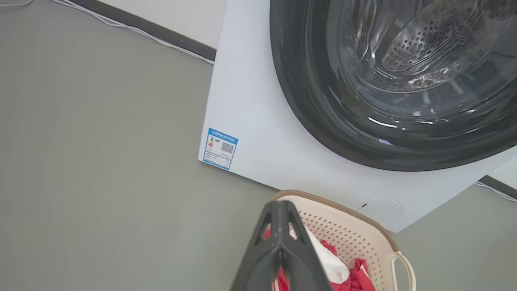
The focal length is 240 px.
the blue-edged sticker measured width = 0.067 m.
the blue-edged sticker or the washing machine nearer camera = The washing machine.
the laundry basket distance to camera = 0.549 m.
